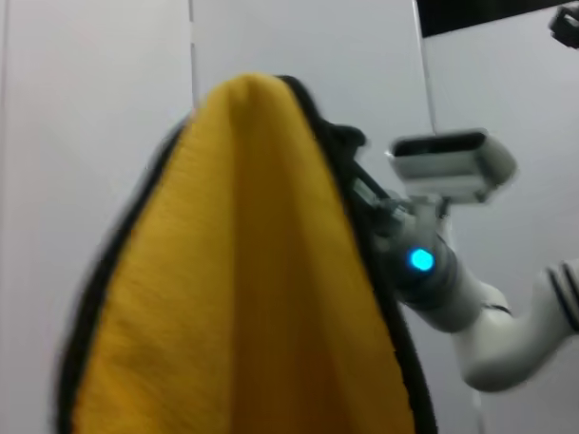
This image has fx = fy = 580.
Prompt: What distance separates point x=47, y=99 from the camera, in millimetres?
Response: 704 mm.

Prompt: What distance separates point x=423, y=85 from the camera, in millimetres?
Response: 910 mm.

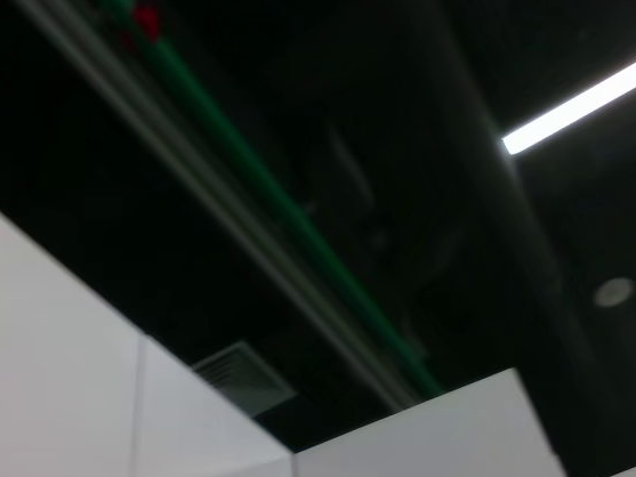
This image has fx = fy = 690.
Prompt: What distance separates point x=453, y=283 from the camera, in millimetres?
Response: 3648 mm.

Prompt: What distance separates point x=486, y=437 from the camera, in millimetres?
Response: 1105 mm.

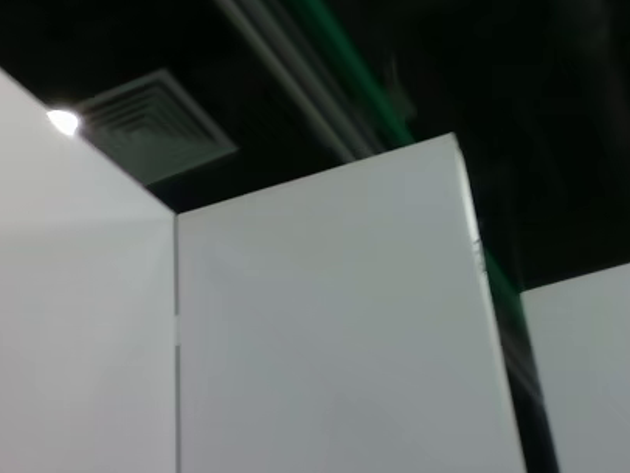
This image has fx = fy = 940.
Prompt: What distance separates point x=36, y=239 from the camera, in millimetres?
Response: 1039 mm.

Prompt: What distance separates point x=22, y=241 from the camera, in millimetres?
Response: 1014 mm.

